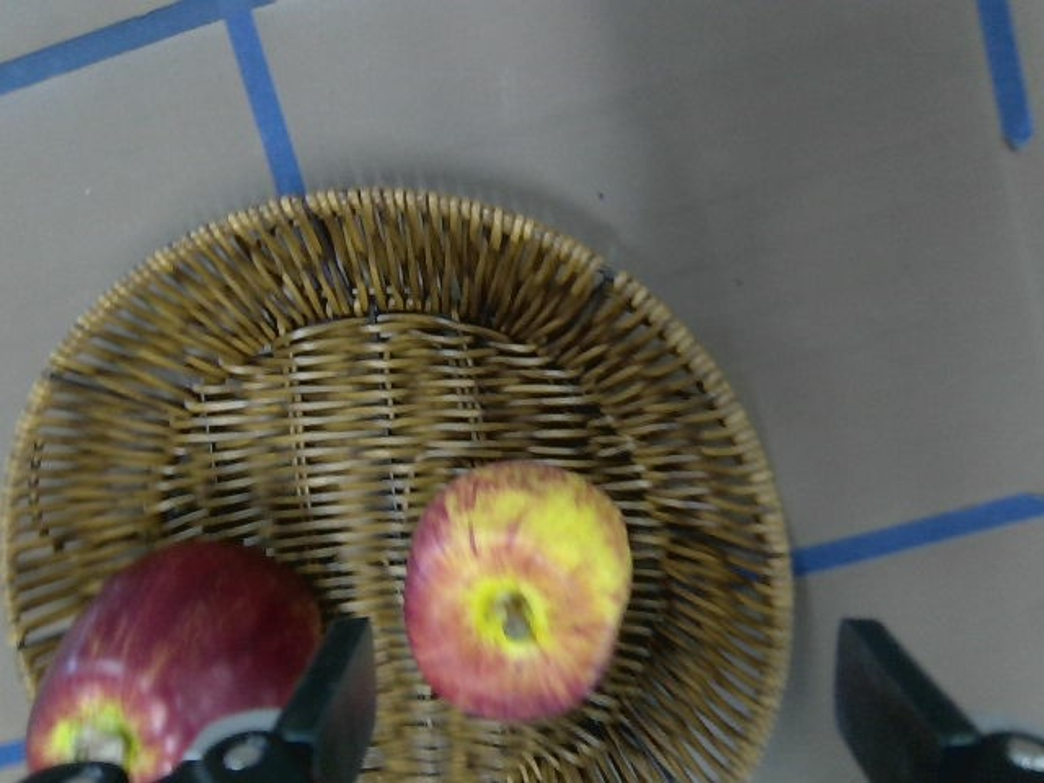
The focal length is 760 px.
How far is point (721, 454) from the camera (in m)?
0.246
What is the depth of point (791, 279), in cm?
26.7
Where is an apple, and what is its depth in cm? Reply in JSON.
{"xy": [519, 550], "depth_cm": 21.9}
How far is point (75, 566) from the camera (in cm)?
26.2
